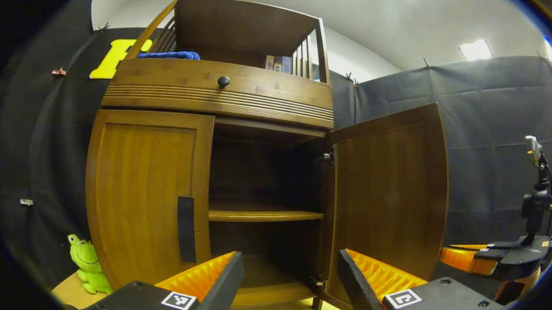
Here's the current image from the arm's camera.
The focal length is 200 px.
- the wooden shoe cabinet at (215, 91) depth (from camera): 41.5 centimeters
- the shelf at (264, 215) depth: 42.1 centimeters
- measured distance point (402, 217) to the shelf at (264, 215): 28.5 centimeters
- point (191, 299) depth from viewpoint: 6.2 centimeters
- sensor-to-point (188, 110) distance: 39.5 centimeters
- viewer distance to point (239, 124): 43.5 centimeters
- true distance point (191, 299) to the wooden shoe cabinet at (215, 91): 43.8 centimeters
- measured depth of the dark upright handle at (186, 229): 33.2 centimeters
